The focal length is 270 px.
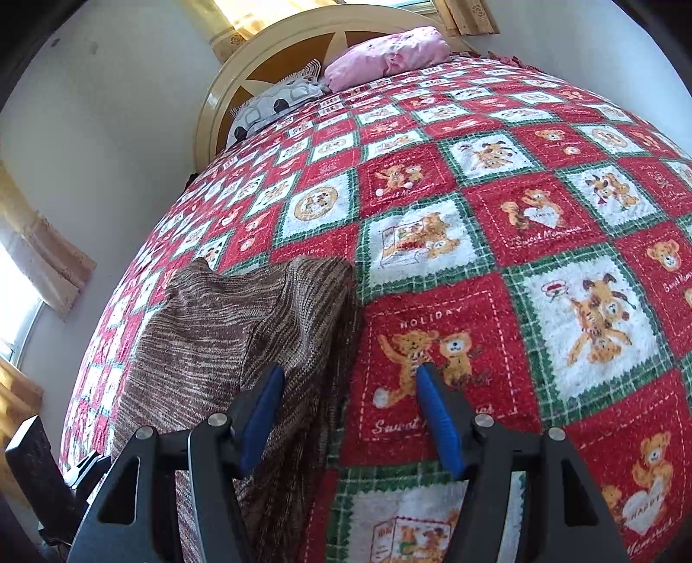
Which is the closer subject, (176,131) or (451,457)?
(451,457)

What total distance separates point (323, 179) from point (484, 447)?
1.013 feet

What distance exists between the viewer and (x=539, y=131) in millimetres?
202

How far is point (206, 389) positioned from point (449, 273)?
163mm

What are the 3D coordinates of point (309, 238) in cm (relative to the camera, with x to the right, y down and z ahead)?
(-3.6, -5.5, 24.1)

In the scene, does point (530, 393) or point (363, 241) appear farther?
point (363, 241)

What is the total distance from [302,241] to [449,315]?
15.8 centimetres

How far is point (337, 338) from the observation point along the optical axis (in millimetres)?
146

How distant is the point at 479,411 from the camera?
0.328ft

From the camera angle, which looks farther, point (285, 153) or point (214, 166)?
point (214, 166)

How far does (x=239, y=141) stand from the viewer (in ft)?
3.69

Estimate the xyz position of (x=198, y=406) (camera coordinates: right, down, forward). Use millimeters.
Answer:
(-92, 66, 135)

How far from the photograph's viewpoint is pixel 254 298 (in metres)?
0.17

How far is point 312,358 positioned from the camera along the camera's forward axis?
0.13 m

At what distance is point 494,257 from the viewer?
143 millimetres

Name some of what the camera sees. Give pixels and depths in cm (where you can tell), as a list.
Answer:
- wooden headboard (268, 65)
- garment (194, 354): 16.2 cm

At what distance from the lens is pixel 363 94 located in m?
0.62
